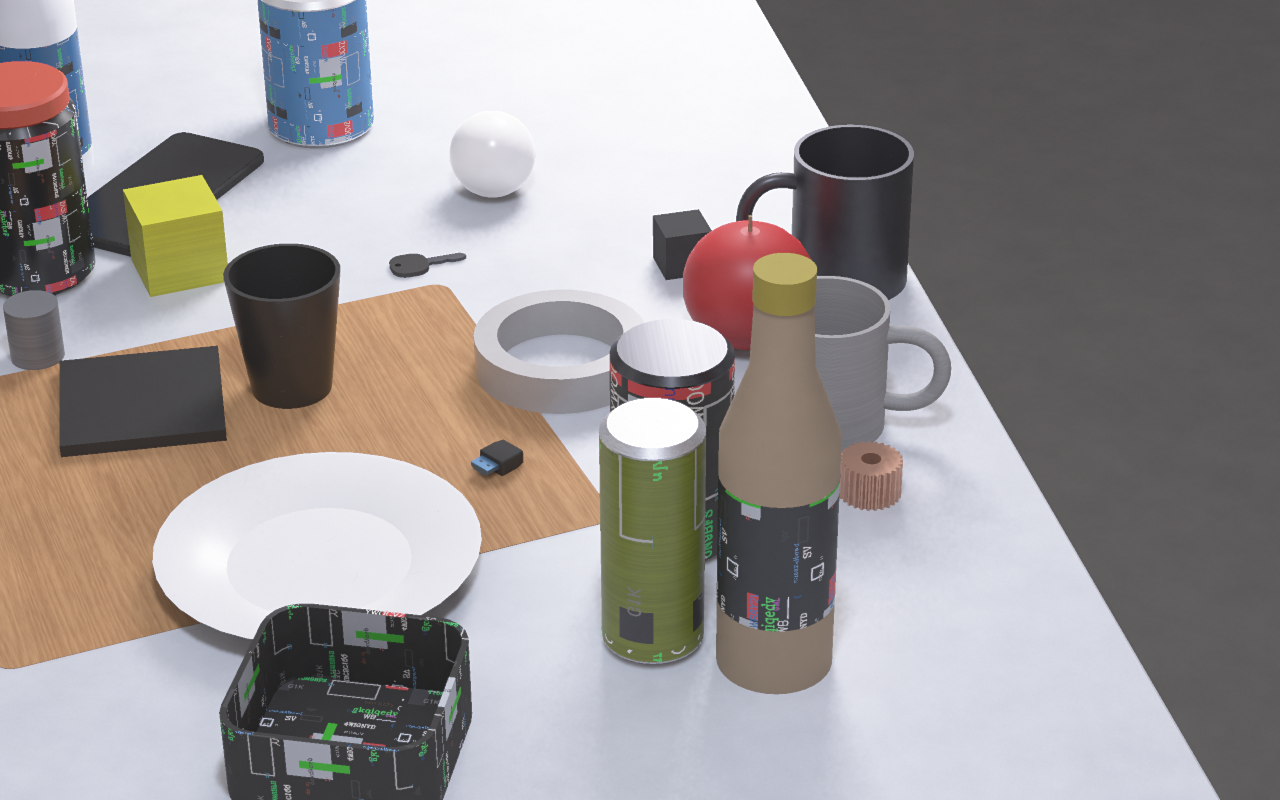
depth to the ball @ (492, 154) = 1.8 m
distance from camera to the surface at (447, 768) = 1.3 m
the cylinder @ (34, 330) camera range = 1.6 m
